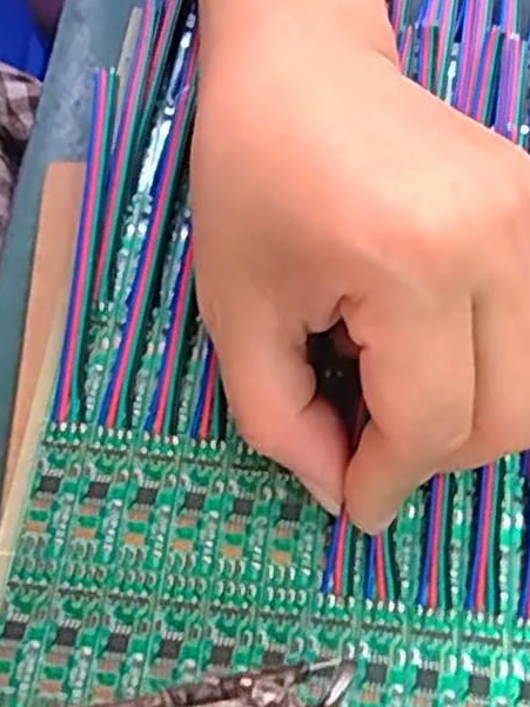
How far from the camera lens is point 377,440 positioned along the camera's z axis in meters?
0.182

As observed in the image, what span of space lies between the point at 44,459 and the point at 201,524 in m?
0.043

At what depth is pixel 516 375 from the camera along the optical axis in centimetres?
17.7

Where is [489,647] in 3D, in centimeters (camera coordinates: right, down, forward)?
(5.4, 6.8, 21.0)

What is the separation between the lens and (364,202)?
0.532 feet

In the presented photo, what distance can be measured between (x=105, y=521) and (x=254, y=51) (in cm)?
12.1

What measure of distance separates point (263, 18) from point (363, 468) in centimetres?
10.8

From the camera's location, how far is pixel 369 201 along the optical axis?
0.531ft

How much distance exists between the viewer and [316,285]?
17.4cm

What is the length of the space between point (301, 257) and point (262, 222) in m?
0.012

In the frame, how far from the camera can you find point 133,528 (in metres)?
0.221

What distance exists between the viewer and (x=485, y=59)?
24.4 centimetres

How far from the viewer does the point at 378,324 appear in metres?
0.165

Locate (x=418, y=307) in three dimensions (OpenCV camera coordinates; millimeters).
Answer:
(30, -9, 161)

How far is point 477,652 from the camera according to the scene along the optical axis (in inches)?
8.27

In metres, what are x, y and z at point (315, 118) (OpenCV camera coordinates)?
(0.011, -0.051, 0.178)
